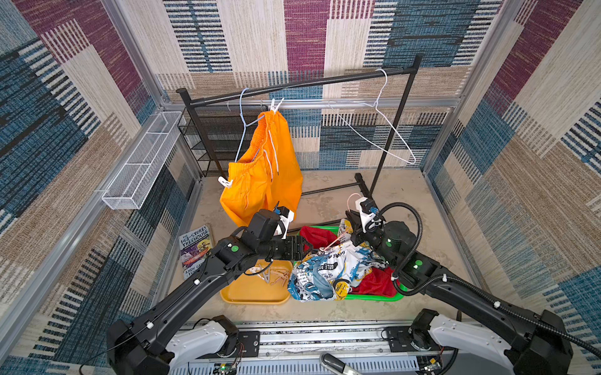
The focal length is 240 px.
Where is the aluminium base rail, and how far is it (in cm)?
(368, 349), 74.2 cm
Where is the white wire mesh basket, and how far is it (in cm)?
(130, 187), 72.1 cm
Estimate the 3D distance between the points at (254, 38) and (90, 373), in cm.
107.7
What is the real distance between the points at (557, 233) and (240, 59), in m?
1.074
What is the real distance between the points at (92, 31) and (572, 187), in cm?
130.9
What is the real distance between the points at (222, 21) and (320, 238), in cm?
78.4
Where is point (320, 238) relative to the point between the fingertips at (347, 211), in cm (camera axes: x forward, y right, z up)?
13.9, -7.4, -11.0
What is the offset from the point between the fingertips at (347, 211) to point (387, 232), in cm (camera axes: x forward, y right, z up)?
-18.9, 5.8, -3.6
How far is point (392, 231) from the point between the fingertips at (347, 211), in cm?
20.4
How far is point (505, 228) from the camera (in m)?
0.782
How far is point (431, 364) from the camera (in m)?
0.714
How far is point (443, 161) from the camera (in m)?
1.118
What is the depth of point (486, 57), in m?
0.818
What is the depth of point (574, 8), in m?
0.566
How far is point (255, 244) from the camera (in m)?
0.549
